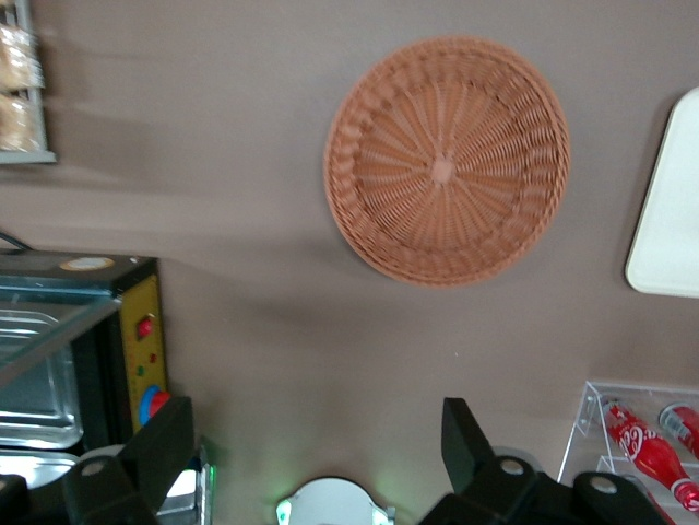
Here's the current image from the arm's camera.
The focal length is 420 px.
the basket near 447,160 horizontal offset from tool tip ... 14 cm right
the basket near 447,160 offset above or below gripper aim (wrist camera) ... 13 cm up
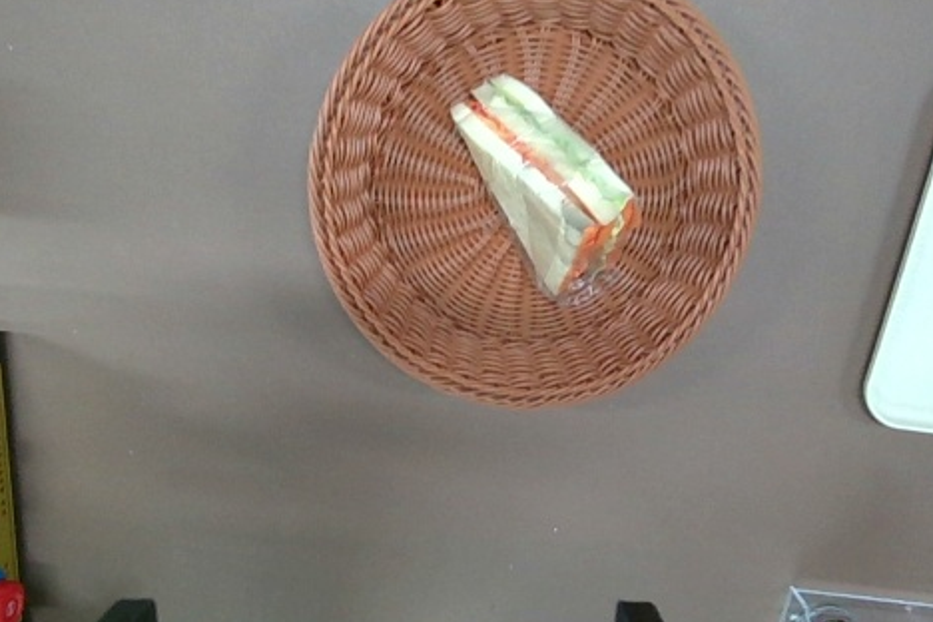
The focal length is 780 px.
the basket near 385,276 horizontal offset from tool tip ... 3 cm left
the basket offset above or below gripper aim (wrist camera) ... 5 cm up
